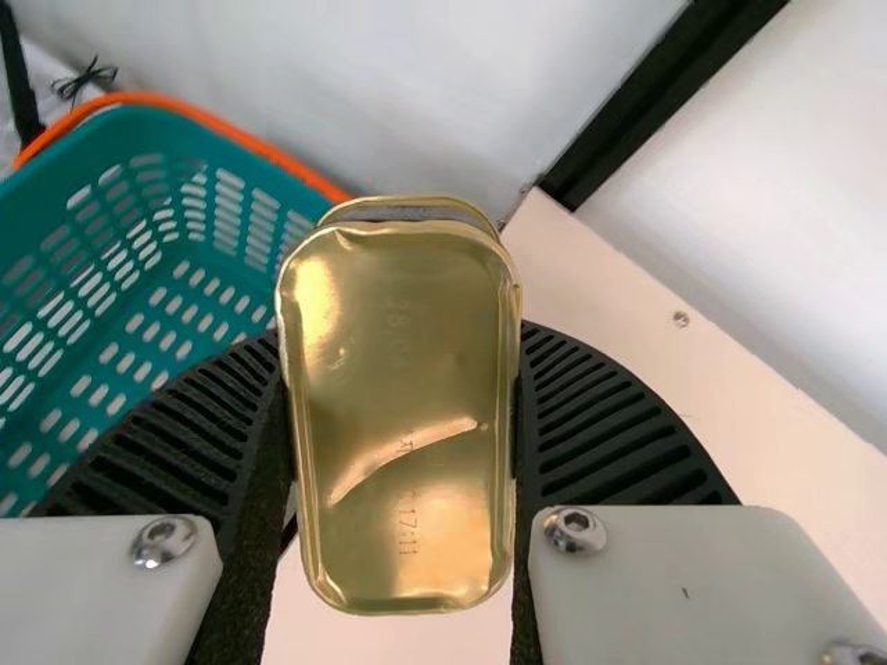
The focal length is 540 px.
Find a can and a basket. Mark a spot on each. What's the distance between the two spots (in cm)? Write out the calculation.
Can: pixel (404, 431), depth ≈ 11.2 cm
Basket: pixel (154, 291), depth ≈ 53.1 cm
Gap across the image ≈ 28.3 cm
Depth gap = 53.1 - 11.2 = 41.9 cm
Distance = sqrt(gap across the image^2 + depth gap^2) = sqrt(28.3^2 + 41.9^2) = 50.6 cm
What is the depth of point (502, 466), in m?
0.114
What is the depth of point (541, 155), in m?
0.481
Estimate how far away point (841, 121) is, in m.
0.351
